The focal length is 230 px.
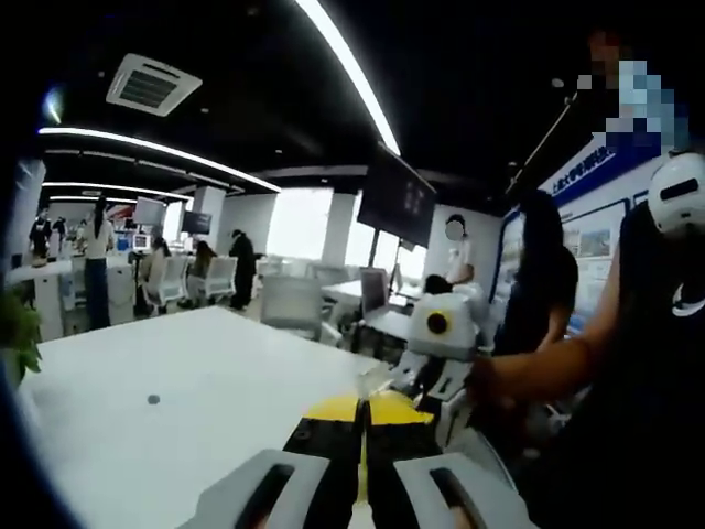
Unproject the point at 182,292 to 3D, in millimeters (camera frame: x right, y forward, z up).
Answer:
(-2248, 2227, -51)

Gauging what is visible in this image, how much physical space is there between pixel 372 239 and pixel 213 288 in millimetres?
2552

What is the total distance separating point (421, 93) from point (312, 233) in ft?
13.29

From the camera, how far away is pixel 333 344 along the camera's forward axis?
149.8 centimetres

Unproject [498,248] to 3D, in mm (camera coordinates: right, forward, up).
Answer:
(2680, 4090, 800)

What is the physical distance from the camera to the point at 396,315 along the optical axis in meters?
1.23

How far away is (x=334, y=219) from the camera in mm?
5147

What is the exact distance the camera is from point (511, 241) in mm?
3242

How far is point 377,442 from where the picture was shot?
65mm

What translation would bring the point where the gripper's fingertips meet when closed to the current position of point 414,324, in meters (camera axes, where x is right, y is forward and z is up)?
(0.054, 0.112, 0.013)

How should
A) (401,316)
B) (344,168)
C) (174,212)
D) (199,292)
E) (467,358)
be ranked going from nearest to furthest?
(467,358) < (401,316) < (199,292) < (344,168) < (174,212)

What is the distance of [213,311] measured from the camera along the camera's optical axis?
104.7 centimetres

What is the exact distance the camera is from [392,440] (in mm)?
66

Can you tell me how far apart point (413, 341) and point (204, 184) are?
678.7 cm

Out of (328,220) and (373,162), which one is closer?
(373,162)

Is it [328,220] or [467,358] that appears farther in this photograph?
[328,220]

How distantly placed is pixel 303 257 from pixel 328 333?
160.81 inches

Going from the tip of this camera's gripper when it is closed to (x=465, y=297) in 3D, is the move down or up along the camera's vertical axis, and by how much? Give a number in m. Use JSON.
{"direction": "up", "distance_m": 0.041}

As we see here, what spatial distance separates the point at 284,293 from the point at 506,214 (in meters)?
4.19

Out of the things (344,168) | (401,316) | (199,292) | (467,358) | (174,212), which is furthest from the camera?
(174,212)

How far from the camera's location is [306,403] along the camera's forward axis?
0.55 metres

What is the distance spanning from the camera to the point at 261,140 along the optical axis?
3.04 meters

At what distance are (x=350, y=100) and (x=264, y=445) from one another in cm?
304.0

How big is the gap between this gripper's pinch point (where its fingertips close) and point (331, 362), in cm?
73.2

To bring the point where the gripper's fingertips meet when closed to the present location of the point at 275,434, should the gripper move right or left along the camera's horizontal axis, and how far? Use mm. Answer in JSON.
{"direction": "left", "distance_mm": 190}

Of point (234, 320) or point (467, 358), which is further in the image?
point (234, 320)

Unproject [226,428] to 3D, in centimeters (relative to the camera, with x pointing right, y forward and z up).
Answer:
(-30.1, 37.4, -30.4)
